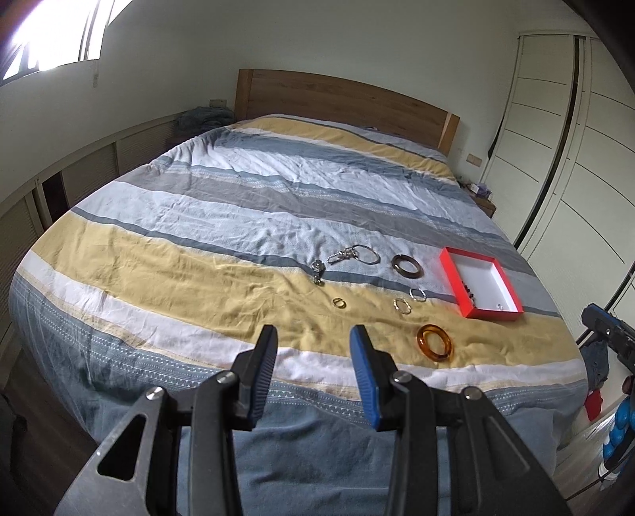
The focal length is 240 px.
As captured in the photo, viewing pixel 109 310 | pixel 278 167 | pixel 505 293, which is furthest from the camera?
pixel 278 167

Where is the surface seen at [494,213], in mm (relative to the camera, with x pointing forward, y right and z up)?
(1671, 1583, 472)

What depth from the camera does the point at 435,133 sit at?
1.641m

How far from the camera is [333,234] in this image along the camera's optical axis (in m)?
0.580

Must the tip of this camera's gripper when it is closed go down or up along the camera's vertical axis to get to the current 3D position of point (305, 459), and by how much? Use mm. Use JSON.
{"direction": "down", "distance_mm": 175}

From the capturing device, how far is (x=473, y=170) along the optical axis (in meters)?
1.837

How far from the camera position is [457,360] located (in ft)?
1.192

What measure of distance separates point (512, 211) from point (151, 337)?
222.8cm

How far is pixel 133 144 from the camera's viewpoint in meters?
1.158

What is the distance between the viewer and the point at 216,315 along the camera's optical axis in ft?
1.159

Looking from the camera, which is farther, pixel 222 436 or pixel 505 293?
pixel 505 293

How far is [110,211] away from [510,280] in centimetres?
118.7

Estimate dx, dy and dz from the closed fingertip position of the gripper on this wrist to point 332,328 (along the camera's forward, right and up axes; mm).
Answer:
(243, 29, -62)

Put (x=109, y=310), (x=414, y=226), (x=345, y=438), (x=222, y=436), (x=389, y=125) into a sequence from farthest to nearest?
1. (x=389, y=125)
2. (x=414, y=226)
3. (x=109, y=310)
4. (x=345, y=438)
5. (x=222, y=436)

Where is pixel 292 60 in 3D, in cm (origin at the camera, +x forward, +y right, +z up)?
(141.2, -17.0, 163.3)

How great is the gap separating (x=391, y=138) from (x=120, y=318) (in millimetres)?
1834

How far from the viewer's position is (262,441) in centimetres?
20.9

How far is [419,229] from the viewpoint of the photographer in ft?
2.307

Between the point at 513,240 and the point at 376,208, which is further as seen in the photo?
the point at 513,240

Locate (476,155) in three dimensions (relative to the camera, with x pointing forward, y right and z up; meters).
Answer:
(1.739, 1.523, 1.045)

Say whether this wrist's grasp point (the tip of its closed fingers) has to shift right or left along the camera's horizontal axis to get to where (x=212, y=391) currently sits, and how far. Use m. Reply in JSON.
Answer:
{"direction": "left", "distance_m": 0.033}

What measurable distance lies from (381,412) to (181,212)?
61.6cm

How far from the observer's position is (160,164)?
73.5 centimetres

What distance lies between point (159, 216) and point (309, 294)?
415mm

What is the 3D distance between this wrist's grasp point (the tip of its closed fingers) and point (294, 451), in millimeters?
183

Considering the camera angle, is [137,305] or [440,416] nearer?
[440,416]

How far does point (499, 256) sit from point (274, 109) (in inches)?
72.86
